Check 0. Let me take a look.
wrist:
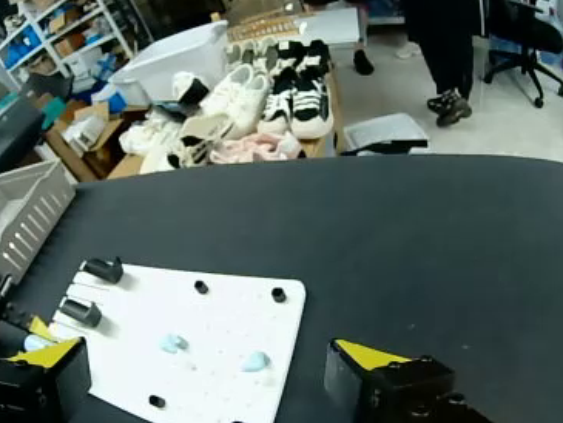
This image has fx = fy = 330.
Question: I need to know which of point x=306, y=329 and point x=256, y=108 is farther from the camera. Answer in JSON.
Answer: {"result": "point x=256, y=108"}

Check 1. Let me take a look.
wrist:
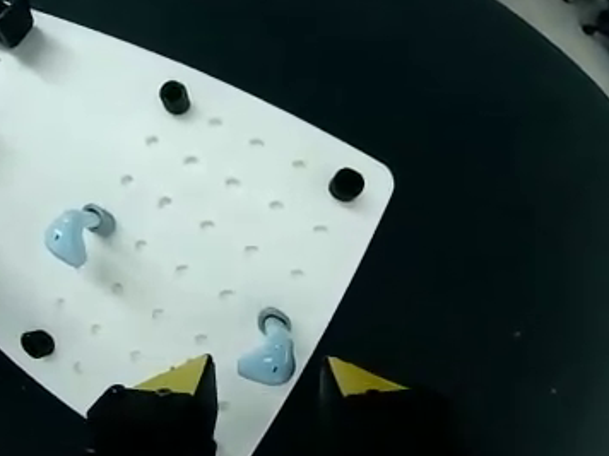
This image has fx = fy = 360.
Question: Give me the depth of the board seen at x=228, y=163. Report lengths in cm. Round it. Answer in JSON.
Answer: {"result_cm": 14}

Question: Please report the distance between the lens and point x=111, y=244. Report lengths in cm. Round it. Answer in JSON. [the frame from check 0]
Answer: {"result_cm": 40}

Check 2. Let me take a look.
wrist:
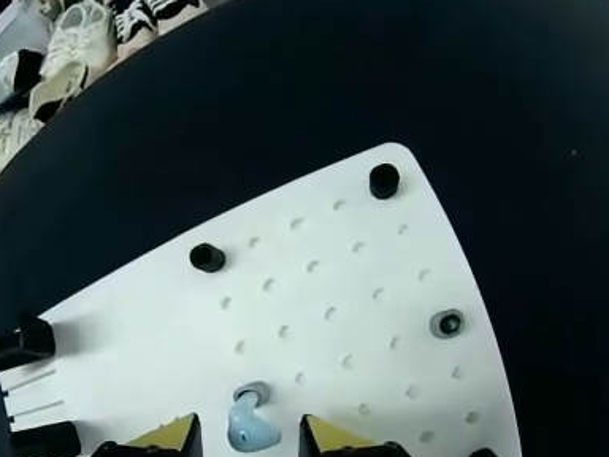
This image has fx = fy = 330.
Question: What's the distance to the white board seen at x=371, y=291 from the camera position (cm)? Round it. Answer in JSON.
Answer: {"result_cm": 13}

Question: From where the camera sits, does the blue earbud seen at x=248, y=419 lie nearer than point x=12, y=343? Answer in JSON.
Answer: {"result": true}

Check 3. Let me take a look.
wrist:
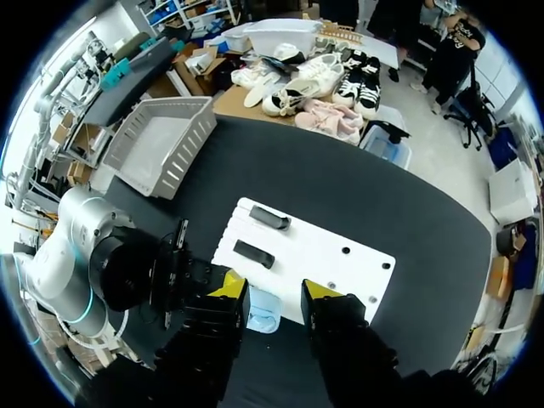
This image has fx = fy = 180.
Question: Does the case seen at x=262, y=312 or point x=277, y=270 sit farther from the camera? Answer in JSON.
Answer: {"result": "point x=277, y=270"}

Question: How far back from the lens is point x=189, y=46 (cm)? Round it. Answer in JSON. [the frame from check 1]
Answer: {"result_cm": 16}

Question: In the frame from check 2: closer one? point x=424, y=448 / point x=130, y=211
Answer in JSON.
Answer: {"result": "point x=424, y=448"}

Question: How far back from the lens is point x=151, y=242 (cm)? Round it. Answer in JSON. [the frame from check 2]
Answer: {"result_cm": 16}

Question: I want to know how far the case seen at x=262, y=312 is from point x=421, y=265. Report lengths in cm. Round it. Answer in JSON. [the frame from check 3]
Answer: {"result_cm": 31}

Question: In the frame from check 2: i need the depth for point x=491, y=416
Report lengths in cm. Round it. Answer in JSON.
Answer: {"result_cm": 10}

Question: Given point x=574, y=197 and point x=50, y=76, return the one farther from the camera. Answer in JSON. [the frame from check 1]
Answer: {"result": "point x=574, y=197"}

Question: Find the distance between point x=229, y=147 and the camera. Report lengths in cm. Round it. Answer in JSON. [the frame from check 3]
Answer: {"result_cm": 36}

